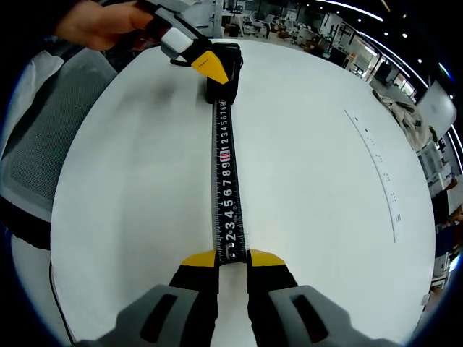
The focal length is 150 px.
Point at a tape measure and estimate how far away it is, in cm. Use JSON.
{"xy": [230, 243], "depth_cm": 11.4}
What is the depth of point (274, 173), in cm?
16.8
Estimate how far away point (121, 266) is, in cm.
10.7
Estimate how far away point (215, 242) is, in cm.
13.2
